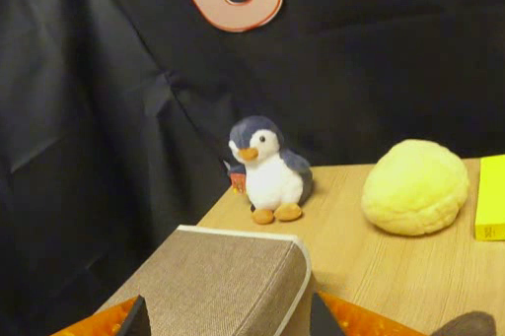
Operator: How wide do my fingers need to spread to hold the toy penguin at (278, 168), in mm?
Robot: 120 millimetres
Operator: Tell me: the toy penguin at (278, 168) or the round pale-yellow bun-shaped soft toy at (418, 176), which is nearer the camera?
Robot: the round pale-yellow bun-shaped soft toy
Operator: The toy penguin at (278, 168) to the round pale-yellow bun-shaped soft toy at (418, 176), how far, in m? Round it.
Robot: 0.27 metres
